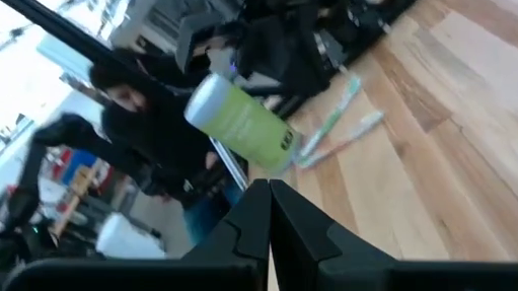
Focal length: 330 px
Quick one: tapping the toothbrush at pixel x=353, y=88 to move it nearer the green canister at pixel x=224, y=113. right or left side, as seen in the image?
right

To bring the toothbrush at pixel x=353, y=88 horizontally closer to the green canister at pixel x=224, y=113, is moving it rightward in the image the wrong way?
yes

